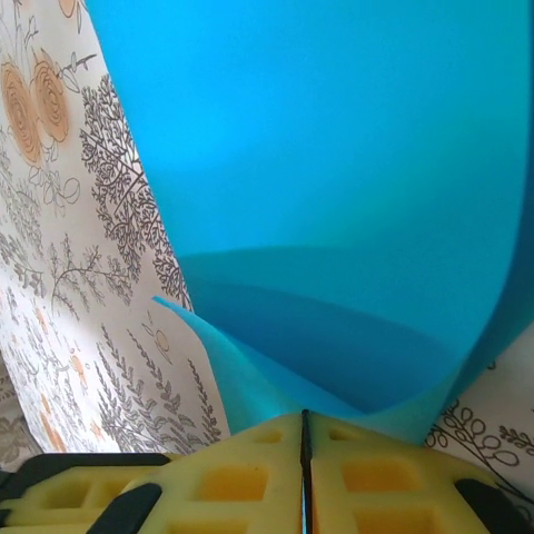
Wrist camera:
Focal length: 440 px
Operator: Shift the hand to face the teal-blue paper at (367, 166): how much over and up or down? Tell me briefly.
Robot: Translate 0.3 inches right and 2.3 inches up.
